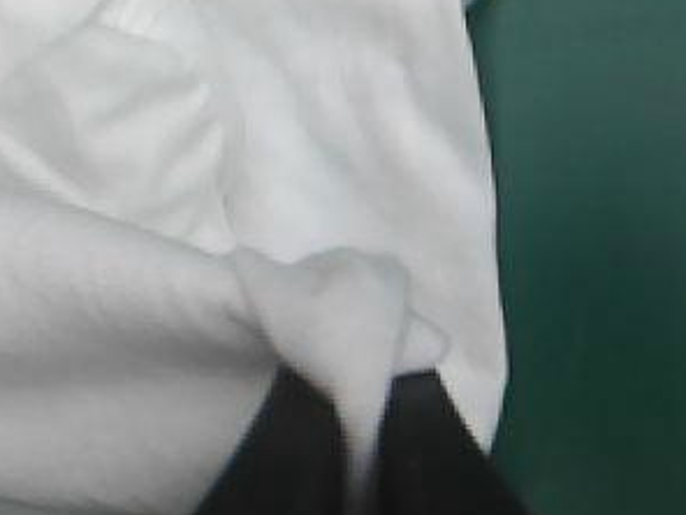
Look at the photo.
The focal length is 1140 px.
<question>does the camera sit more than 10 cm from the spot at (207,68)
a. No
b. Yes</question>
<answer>b</answer>
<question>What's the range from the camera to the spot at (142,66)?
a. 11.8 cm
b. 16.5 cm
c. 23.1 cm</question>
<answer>c</answer>
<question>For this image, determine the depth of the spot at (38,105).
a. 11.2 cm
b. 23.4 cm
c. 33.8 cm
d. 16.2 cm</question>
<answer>b</answer>
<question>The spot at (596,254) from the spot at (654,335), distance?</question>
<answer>1.9 cm.</answer>
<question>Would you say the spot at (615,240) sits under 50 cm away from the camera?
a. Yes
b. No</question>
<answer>a</answer>
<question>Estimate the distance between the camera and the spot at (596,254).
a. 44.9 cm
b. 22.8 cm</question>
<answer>b</answer>
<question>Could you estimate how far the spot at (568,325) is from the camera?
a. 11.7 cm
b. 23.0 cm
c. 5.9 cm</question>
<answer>b</answer>
